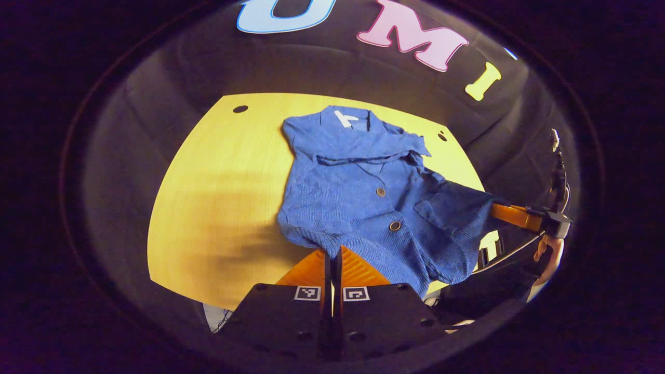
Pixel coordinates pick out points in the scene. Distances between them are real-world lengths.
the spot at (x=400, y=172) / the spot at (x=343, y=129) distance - 20.5 centimeters
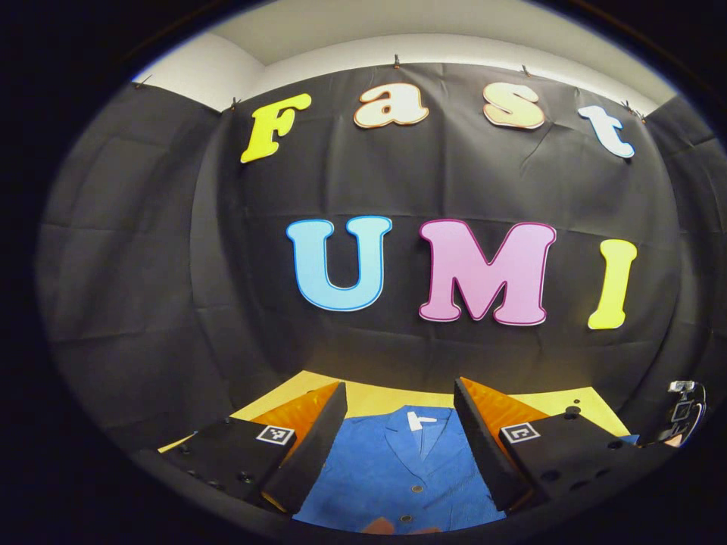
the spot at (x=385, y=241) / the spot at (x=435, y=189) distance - 20.1 centimeters
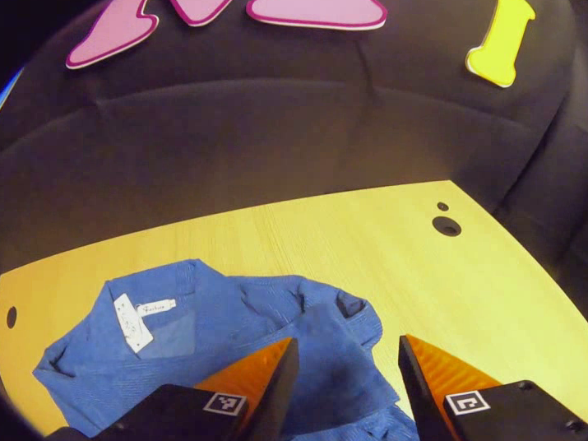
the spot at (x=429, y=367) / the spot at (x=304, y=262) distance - 27.5 centimeters
